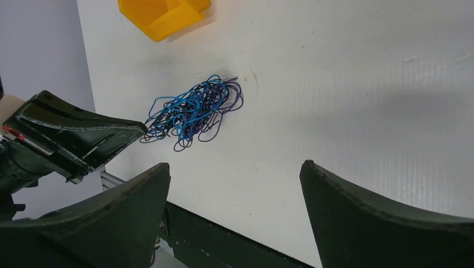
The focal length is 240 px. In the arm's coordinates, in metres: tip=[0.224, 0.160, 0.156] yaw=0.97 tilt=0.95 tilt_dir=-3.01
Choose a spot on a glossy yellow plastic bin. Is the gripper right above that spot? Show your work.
Glossy yellow plastic bin: at (173, 13)
Spot straight below the gripper: (330, 129)
Error right in the picture ≈ -0.206 m
Error up in the picture ≈ 0.138 m
Picture right, in the arm's axes = (cos(yaw), sin(yaw)) = (cos(0.97), sin(0.97)) = (0.565, 0.825)
Picture up, in the arm's axes = (-sin(yaw), cos(yaw)) = (-0.825, 0.565)
Move = error right × picture right + error up × picture up = -0.206 × (0.565, 0.825) + 0.138 × (-0.825, 0.565) = (-0.230, -0.092) m
Goal = tip + move = (0.224, 0.160) + (-0.230, -0.092) = (-0.006, 0.068) m
Distance to move = √((-0.230)² + (-0.092)²) = 0.248 m
Lined up (within 0.02 m)? 0.248 ≥ 0.02, so no
